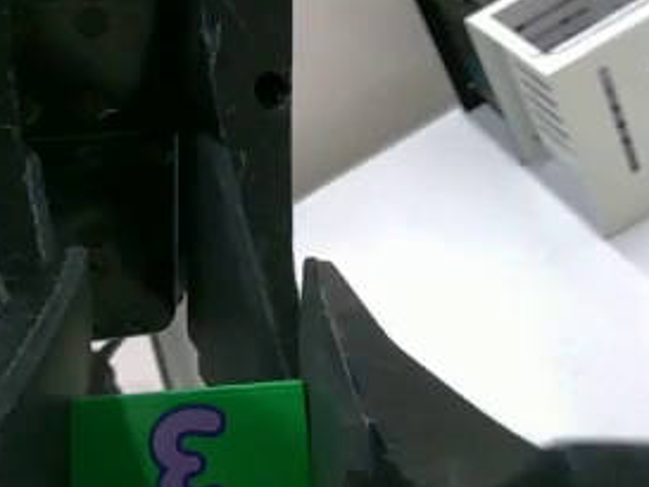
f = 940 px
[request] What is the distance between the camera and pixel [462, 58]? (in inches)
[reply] about 28.6 inches
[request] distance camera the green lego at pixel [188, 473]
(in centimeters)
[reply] about 12.8 centimeters
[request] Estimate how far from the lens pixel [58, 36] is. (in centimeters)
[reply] about 18.8 centimeters
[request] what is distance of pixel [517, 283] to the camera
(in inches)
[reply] about 23.8 inches
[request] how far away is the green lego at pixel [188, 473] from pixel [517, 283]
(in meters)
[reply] about 0.495 meters
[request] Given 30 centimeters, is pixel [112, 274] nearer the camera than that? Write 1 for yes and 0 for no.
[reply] 1
